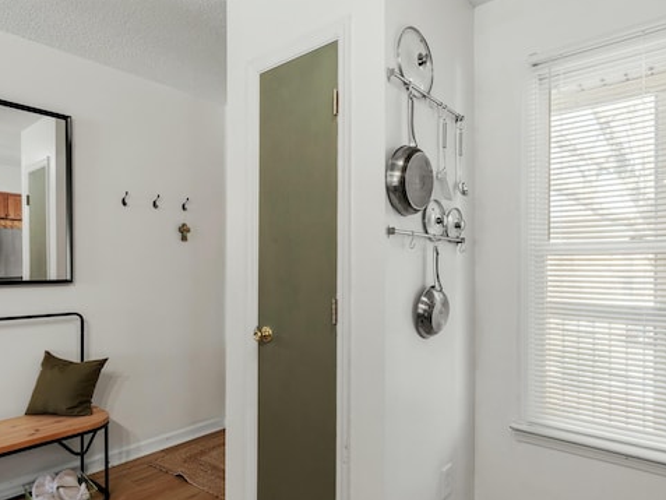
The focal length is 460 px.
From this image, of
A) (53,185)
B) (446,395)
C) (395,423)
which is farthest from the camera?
(53,185)

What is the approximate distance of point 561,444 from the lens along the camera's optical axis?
185cm

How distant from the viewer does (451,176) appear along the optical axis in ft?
6.54

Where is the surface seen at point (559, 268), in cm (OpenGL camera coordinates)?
(99, -8, -192)

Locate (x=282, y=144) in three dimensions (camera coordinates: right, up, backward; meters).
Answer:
(-0.21, 0.44, -1.96)

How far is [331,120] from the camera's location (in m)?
1.77

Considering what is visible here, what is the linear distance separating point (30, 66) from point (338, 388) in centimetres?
245

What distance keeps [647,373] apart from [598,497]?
55 centimetres

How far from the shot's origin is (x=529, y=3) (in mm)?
2012

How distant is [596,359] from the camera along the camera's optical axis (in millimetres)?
1798

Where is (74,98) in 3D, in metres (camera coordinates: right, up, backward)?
(-1.50, 0.88, -2.82)

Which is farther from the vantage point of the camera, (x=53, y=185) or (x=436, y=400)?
(x=53, y=185)

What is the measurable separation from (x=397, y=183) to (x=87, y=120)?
217 cm

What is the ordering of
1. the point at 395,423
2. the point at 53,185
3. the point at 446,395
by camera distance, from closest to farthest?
the point at 395,423, the point at 446,395, the point at 53,185

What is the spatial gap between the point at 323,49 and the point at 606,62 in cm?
115

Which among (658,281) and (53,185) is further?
(53,185)

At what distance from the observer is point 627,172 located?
1755 millimetres

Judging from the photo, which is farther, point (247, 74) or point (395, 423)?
point (247, 74)

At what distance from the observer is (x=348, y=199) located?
1701 millimetres

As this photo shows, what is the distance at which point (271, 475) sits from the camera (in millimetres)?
1944

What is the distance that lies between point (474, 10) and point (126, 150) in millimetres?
2211

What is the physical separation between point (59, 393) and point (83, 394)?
11cm

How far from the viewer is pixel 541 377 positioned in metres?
1.94
